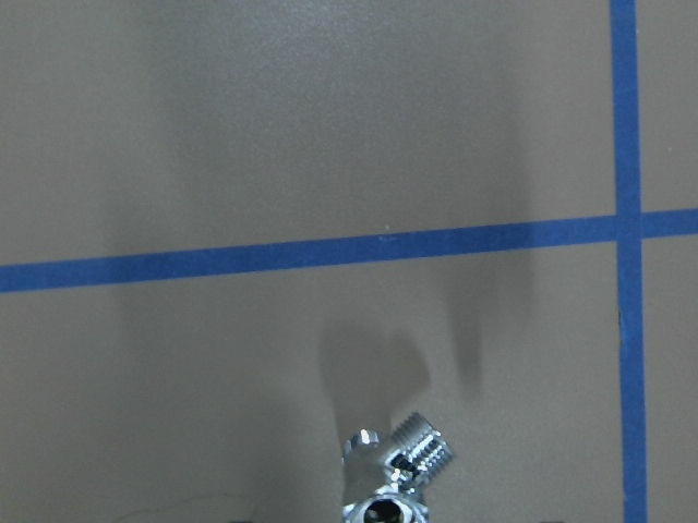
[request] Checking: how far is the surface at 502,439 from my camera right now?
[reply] Estimated at 19.8 cm.
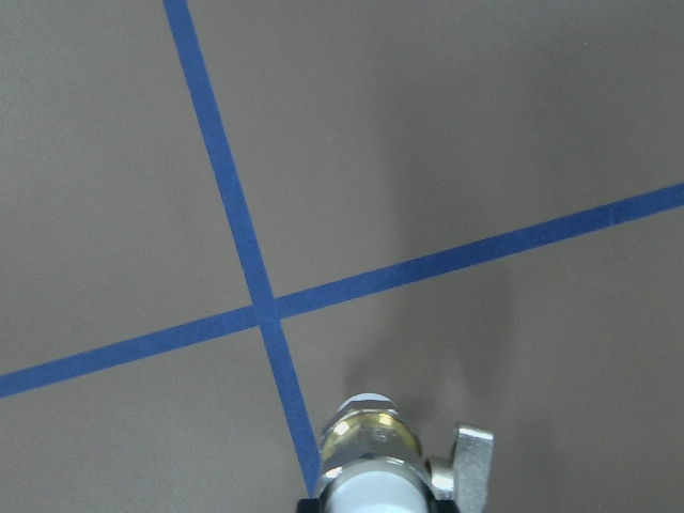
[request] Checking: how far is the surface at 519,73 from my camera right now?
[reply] Estimated at 21.8 cm.
